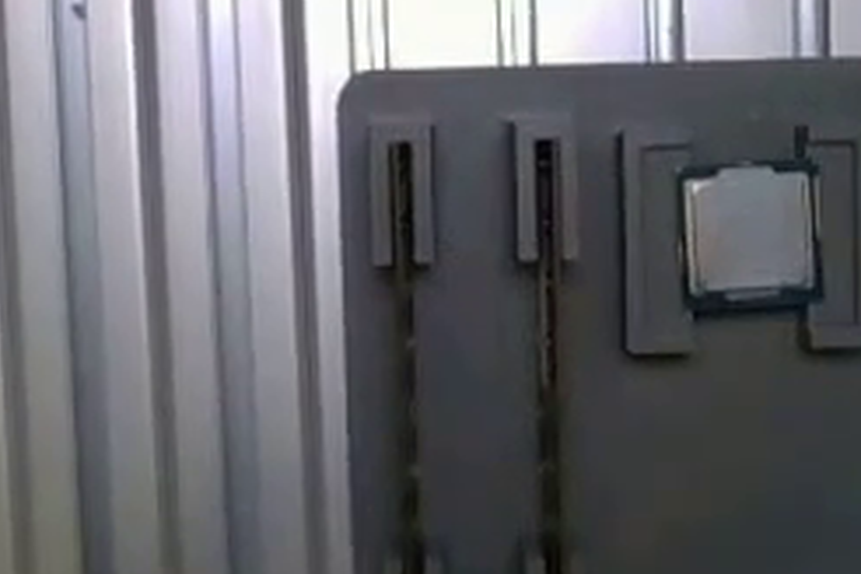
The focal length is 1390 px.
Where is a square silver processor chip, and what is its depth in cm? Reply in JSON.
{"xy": [747, 211], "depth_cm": 35.3}
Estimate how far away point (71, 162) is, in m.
0.370
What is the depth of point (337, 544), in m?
0.374
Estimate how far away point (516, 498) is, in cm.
36.7
